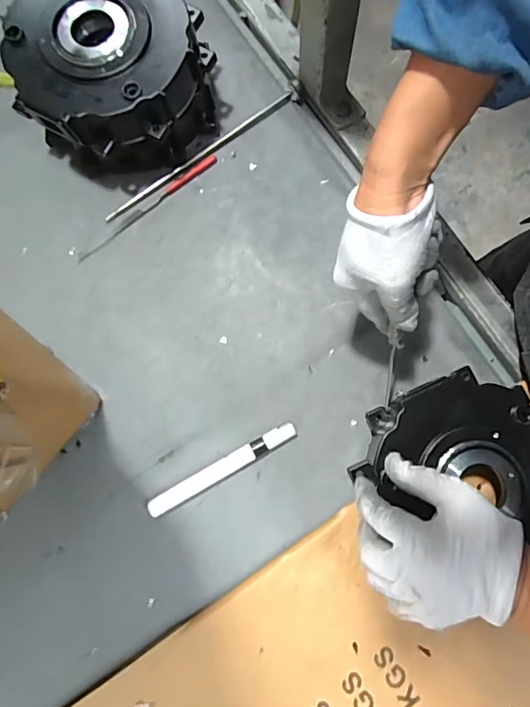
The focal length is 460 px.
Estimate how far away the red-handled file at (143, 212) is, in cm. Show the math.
Edge pixels: (78, 258), (217, 155)
True size ≈ 18.2 cm
Size in pixels = √((217 - 78)² + (258 - 155)²) = 173 px
Distance from the camera = focal length × true size / size in pixels = 460 × 18.2 / 173 = 48.4 cm
